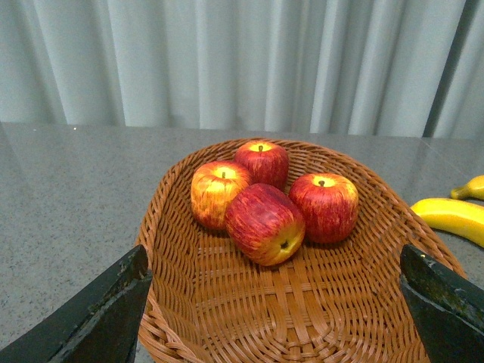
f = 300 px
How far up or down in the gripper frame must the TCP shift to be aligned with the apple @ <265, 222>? down: 0.08m
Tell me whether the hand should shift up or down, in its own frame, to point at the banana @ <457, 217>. down
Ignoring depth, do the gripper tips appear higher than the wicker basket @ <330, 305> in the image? yes
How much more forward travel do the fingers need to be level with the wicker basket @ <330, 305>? 0.09m
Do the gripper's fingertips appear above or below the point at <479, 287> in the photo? above
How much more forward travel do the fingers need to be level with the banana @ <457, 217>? 0.20m
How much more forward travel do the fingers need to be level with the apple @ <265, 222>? 0.13m
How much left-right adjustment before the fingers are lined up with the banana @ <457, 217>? right: 0.24m
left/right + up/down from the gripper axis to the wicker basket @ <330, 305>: right: 0.06m; down: 0.14m
